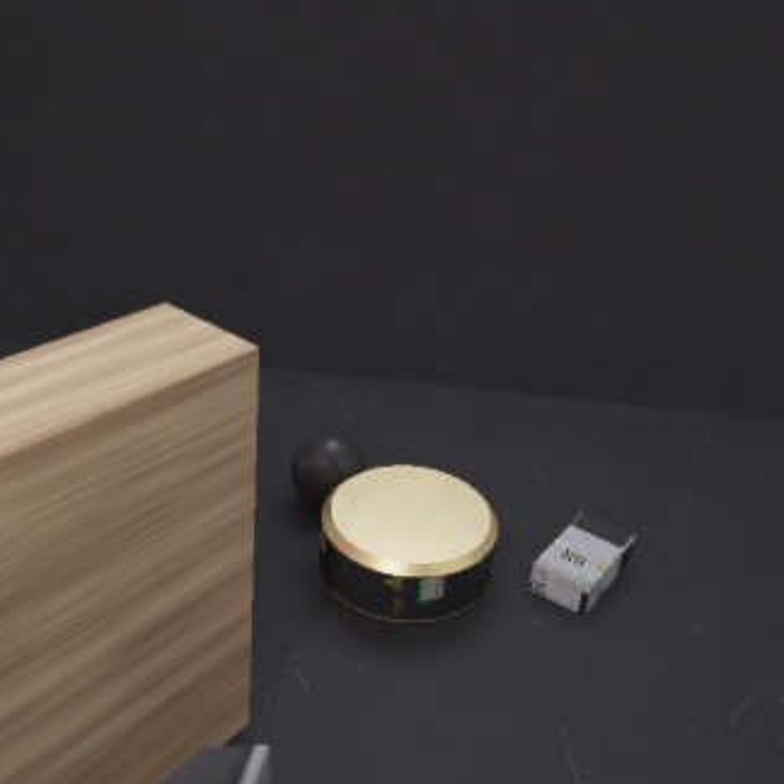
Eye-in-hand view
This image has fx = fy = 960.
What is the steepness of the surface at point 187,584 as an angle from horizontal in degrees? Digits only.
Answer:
90
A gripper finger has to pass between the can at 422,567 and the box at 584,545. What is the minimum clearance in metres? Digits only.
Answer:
0.02
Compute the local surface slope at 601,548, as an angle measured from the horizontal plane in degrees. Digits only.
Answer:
1
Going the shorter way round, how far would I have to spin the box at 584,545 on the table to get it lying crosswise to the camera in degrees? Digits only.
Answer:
54
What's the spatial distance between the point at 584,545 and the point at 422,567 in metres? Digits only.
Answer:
0.10
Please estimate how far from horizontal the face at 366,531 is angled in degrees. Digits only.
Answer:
0
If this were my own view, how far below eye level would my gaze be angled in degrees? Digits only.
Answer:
30
